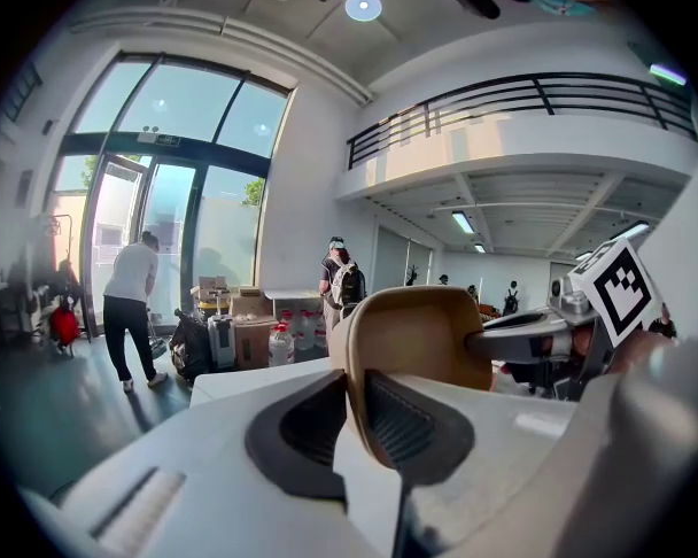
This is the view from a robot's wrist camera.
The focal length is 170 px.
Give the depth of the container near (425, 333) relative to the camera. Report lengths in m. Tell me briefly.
The container near (425, 333) has a depth from the camera of 0.15 m.
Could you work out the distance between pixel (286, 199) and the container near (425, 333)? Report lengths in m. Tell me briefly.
distance from pixel (286, 199) to the container near (425, 333) is roughly 2.71 m
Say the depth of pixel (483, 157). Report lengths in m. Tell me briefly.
The z-distance from the camera to pixel (483, 157) is 1.18 m.
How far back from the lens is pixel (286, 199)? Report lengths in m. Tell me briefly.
Looking through the camera, pixel (286, 199) is about 2.35 m away.
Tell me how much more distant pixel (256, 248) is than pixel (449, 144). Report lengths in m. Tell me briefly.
Relative to pixel (449, 144), pixel (256, 248) is further back by 0.93 m.
